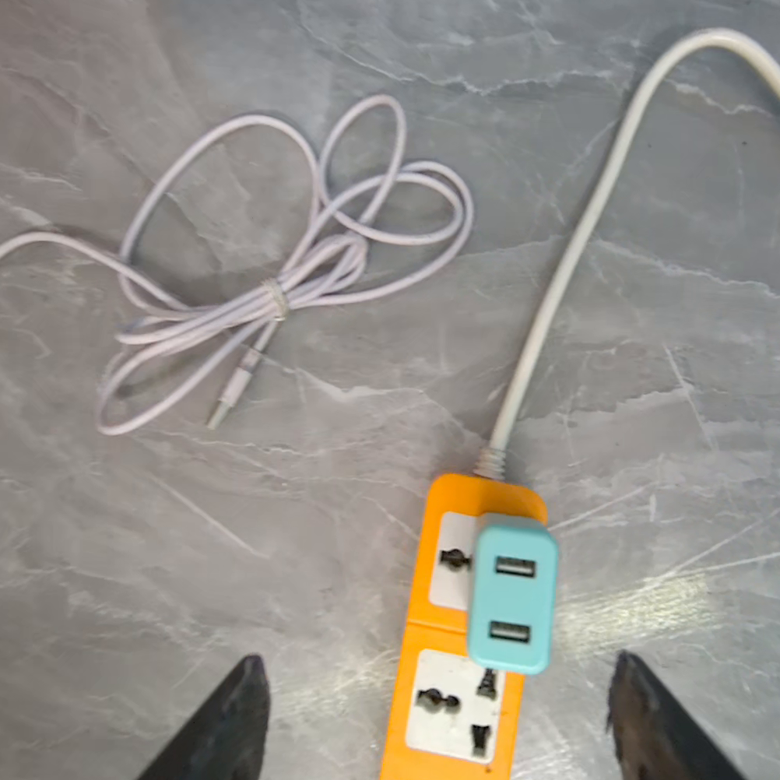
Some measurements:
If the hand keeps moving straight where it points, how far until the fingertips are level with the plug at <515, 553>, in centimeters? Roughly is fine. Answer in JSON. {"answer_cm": 6}
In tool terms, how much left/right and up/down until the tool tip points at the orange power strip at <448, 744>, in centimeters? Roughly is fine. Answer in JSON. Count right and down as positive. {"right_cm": 0, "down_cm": 12}
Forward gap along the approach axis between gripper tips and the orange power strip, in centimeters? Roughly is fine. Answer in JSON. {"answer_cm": 6}
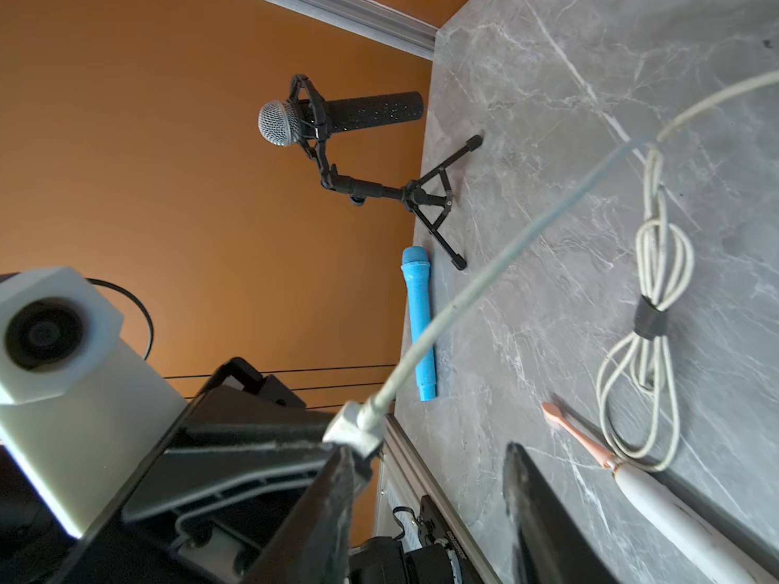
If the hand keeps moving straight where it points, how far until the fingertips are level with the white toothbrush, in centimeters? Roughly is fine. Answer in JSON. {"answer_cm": 5}
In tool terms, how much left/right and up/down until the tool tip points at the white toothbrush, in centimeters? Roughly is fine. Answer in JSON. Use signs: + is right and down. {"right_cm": 17, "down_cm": 15}
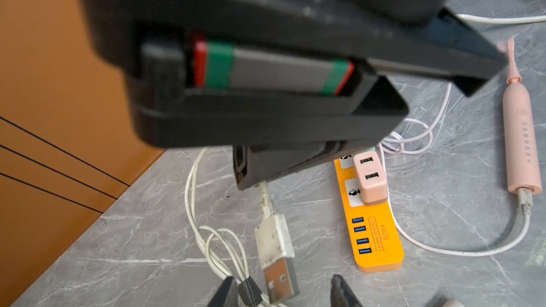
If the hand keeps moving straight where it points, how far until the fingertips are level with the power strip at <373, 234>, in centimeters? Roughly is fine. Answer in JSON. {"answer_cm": 12}
